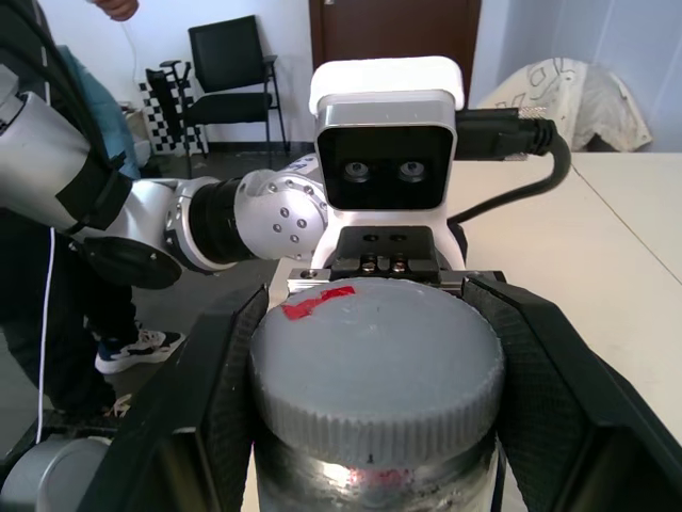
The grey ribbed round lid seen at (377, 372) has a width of 4.3 cm.
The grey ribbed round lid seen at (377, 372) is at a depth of 7.0 cm.
